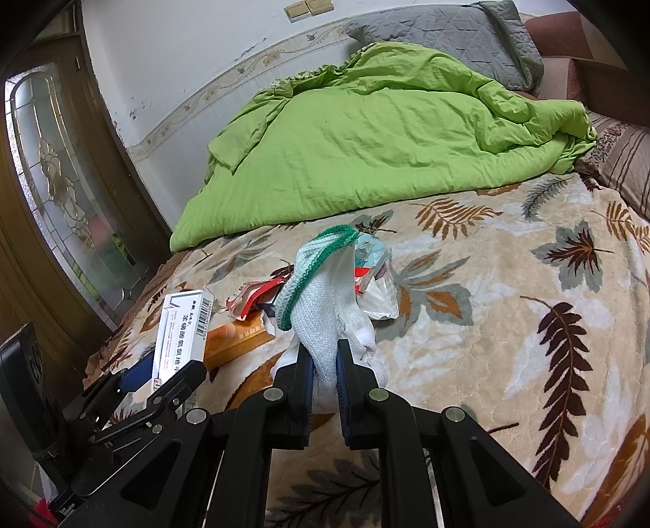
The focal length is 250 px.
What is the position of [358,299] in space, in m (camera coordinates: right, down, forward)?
(0.038, 0.018, 0.247)

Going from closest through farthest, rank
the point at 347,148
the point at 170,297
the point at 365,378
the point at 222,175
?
1. the point at 365,378
2. the point at 170,297
3. the point at 347,148
4. the point at 222,175

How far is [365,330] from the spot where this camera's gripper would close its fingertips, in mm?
26

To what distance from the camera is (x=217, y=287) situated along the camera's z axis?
17.45 inches

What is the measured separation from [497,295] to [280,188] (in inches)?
19.95

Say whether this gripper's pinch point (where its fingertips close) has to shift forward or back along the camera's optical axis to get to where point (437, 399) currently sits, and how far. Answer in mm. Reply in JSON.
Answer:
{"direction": "forward", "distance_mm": 37}

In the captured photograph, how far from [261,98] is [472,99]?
2.006 feet

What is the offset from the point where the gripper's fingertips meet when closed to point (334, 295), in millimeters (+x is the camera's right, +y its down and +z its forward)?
(6, -29, 1)

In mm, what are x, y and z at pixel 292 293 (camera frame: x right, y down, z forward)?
(-14, 6, 119)

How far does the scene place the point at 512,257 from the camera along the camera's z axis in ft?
0.796

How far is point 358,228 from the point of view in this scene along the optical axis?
452 millimetres

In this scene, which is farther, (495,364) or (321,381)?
(495,364)

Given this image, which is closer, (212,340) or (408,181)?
(212,340)

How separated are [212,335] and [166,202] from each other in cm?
111.9

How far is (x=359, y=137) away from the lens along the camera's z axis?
1.715 feet

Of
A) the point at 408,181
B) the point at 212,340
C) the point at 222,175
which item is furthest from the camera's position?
the point at 222,175

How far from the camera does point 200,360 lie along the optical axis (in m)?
0.174

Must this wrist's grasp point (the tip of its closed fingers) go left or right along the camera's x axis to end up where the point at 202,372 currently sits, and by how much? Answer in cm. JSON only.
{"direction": "left", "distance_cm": 9.0}

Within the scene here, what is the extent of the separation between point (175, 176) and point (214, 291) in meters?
0.950

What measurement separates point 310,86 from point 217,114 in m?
0.445

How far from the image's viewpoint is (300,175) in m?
0.545

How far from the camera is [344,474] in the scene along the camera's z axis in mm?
145

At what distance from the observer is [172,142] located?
0.891 meters

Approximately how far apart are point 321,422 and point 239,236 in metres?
0.541

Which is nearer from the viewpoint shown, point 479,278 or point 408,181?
point 479,278

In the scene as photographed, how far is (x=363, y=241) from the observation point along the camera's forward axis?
31.4 centimetres

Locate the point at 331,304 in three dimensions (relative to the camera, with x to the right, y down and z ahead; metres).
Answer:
(0.005, 0.012, 0.125)
